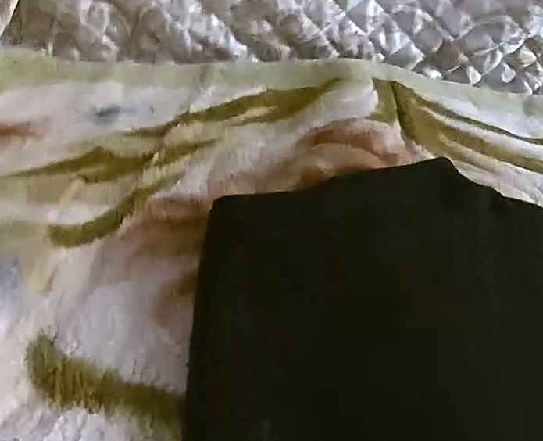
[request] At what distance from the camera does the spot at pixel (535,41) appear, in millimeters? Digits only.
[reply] 473
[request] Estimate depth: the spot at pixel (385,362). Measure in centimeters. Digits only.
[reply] 14.2
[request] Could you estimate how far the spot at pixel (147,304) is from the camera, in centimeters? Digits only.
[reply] 18.7
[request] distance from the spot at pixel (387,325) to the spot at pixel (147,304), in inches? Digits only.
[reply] 3.7
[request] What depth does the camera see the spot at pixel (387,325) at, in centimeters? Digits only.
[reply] 15.4
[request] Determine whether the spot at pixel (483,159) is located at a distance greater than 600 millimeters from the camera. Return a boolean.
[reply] False
